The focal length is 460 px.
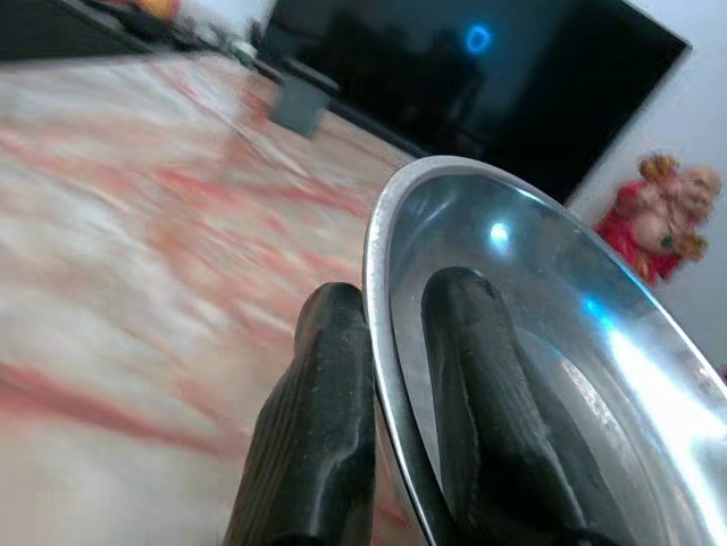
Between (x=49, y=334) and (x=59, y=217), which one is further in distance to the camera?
(x=59, y=217)

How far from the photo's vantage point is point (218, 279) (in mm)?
293

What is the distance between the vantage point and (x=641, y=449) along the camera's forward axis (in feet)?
0.58

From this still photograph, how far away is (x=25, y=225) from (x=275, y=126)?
471 millimetres

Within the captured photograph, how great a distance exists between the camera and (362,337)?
0.08 m

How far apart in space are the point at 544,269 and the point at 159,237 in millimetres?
238

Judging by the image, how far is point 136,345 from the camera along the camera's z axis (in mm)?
220

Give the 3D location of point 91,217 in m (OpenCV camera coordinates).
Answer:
(-0.172, -0.034, 0.285)

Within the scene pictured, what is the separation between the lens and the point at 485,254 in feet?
0.60

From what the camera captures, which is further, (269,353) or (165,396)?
(269,353)

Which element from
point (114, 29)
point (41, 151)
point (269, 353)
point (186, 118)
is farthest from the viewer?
point (114, 29)

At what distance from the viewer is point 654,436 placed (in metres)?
0.18

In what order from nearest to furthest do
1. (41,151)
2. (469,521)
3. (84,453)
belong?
(469,521), (84,453), (41,151)

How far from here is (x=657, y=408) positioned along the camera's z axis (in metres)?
0.19

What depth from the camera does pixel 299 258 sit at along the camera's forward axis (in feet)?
1.19

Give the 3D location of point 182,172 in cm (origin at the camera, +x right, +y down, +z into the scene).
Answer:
(-16.0, -8.6, 39.6)

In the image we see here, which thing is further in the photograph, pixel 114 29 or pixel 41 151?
pixel 114 29

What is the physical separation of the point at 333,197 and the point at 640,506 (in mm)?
418

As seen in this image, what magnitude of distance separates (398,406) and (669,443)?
164mm

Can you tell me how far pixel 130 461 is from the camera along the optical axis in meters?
0.17

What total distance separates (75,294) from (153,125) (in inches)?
11.08

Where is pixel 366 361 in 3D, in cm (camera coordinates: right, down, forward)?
(0.0, 1.4, 7.2)

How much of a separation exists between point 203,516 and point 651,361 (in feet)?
0.63
